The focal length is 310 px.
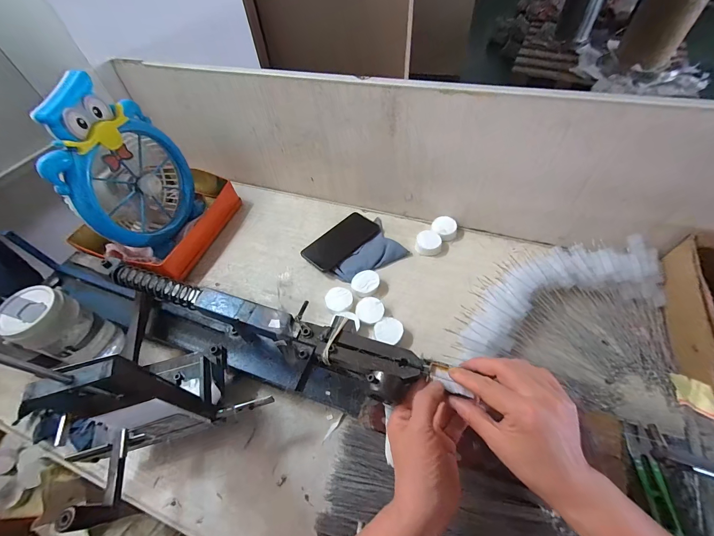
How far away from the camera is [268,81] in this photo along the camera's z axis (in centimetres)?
55.0

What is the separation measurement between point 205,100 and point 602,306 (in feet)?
2.69

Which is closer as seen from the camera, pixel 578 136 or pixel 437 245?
pixel 578 136

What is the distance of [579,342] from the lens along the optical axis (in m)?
0.48

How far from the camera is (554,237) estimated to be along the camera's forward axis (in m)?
0.58

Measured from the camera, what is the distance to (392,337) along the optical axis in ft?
1.61

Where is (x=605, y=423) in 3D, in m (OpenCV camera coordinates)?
(0.309, 0.193, 0.385)

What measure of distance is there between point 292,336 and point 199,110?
0.56m

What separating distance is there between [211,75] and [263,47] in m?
1.14

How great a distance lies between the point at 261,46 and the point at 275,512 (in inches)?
69.27

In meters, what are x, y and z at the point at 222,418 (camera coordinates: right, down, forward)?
(-0.178, 0.199, 0.408)

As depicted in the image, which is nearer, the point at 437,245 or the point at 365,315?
the point at 365,315

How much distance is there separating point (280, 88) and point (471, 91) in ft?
1.07

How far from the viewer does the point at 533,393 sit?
0.872 ft

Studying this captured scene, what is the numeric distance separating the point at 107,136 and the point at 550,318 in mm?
781

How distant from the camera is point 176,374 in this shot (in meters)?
0.43

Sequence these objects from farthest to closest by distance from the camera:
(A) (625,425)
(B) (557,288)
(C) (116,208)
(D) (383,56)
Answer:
(D) (383,56)
(C) (116,208)
(B) (557,288)
(A) (625,425)

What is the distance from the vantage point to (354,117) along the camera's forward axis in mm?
545

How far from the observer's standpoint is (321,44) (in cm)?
136.8

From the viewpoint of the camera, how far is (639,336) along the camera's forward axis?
47.2 centimetres

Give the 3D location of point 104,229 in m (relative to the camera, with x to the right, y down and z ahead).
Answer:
(-0.438, -0.066, 0.535)

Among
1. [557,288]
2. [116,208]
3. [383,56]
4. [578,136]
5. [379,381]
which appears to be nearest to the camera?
[379,381]

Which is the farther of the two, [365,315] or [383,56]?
[383,56]
